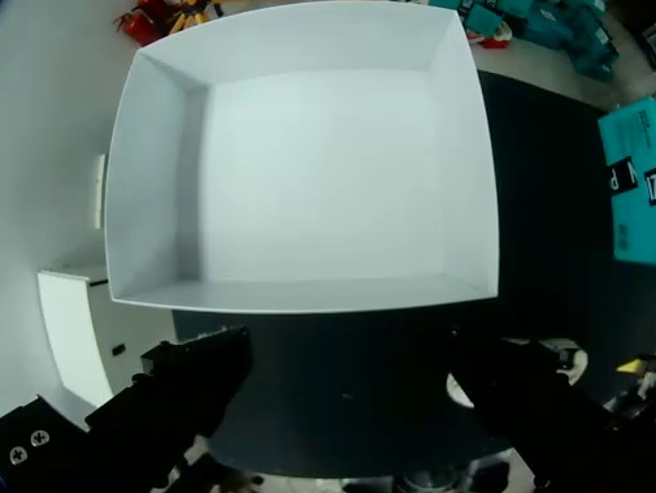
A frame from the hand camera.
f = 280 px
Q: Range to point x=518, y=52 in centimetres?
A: about 99.3 cm
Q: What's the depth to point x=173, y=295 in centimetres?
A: about 26.0 cm
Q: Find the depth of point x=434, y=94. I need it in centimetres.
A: about 30.1 cm
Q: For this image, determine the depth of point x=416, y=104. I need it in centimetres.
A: about 32.7 cm
